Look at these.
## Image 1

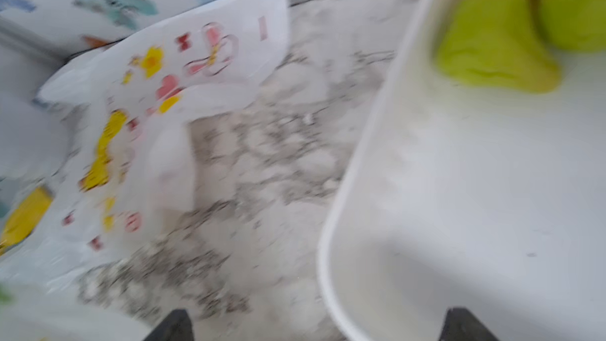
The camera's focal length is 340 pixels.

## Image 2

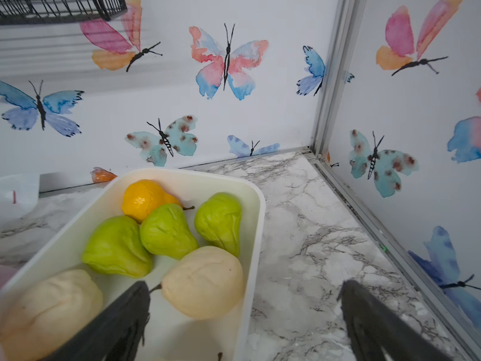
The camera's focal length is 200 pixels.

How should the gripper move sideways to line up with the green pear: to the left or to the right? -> Left.
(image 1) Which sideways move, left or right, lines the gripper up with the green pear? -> Right.
